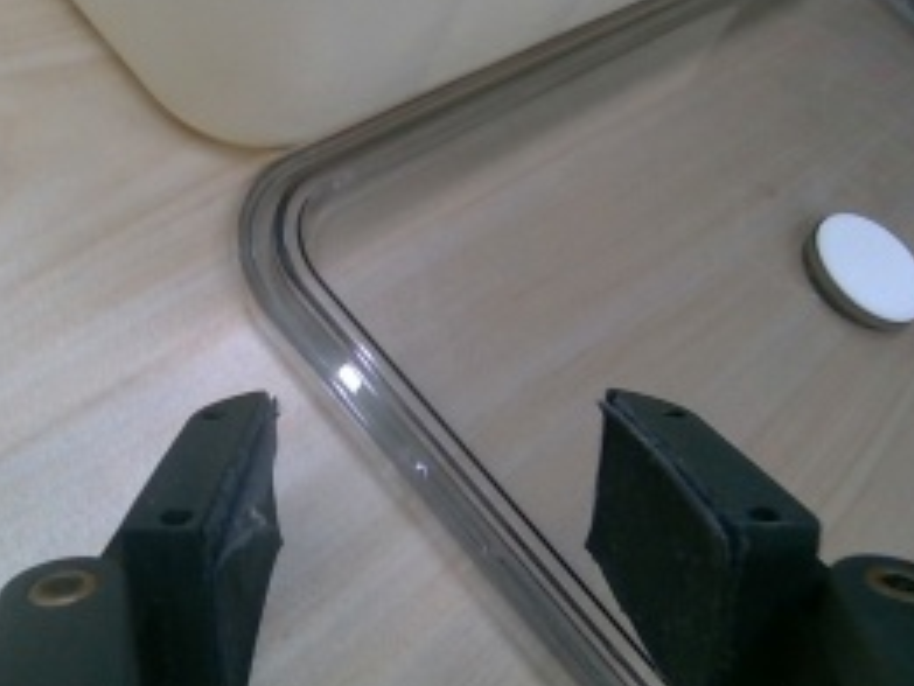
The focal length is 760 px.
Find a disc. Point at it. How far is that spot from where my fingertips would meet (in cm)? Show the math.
Where the fingertips would meet: at (429, 453), depth ≈ 11.4 cm
Disc: at (870, 267), depth ≈ 21.0 cm
Ahead = object depth - fingertip depth = 21.0 - 11.4 = 9.6 cm
Right of the fingertips ≈ 13.1 cm
Down from the fingertips ≈ -4.5 cm
Total distance = √(ahead² + right² + down²) = √(9.6² + 13.1² + (-4.5)²) = 16.9 cm
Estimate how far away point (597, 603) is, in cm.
14.7
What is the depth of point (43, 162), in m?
0.152
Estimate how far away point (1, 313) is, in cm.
13.6
